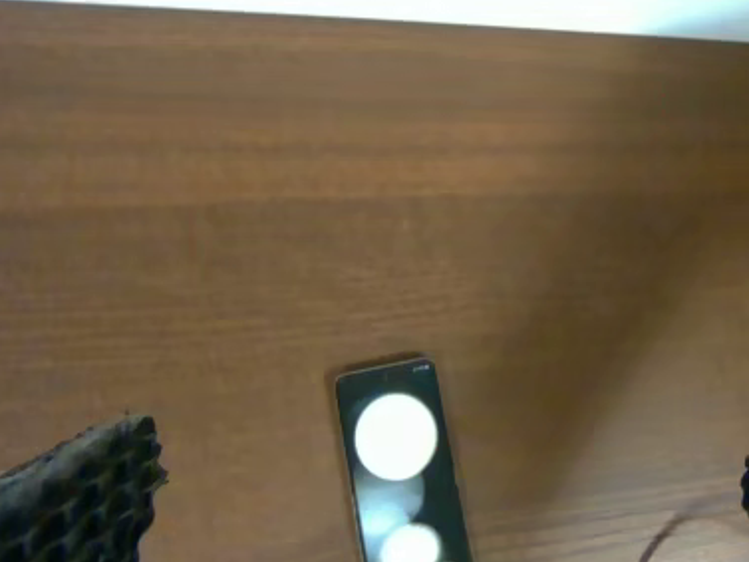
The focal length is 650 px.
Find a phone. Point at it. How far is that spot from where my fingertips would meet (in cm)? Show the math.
Where the fingertips would meet: pixel (462, 462), depth ≈ 9.5 cm
Phone: pixel (412, 527), depth ≈ 42.4 cm
Ahead = object depth - fingertip depth = 42.4 - 9.5 = 32.9 cm
Right of the fingertips ≈ -3.6 cm
Down from the fingertips ≈ 15.9 cm
Total distance = √(ahead² + right² + down²) = √(32.9² + (-3.6)² + 15.9²) = 36.7 cm
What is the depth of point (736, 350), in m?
0.542
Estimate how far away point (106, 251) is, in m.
0.414
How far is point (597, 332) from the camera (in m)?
0.506
